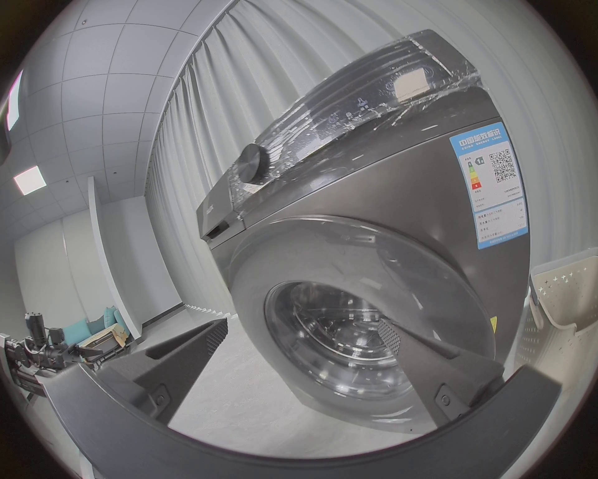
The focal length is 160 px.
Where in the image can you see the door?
(349, 294)

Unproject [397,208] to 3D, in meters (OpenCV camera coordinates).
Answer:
(0.098, -0.031, 0.146)

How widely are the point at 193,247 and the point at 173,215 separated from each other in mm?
627

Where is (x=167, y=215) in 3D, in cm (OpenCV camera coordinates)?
(-201.4, -35.4, 203.7)

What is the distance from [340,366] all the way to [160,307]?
4.210m

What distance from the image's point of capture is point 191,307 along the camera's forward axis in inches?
110.44

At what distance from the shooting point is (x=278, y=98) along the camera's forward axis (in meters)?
0.668

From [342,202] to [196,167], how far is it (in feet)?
5.075

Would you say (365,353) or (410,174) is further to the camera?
(365,353)

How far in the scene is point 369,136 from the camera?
135mm

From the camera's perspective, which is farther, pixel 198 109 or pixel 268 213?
pixel 198 109

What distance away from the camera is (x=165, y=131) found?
1.550m

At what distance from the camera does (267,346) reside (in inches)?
14.15

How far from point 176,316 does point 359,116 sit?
3876 millimetres

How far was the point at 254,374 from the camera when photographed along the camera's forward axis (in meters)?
0.751

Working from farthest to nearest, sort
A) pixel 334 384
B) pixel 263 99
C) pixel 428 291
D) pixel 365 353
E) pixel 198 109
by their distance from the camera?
pixel 198 109 > pixel 263 99 > pixel 365 353 > pixel 334 384 > pixel 428 291

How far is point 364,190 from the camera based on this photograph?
0.158m

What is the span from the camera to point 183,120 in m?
1.207
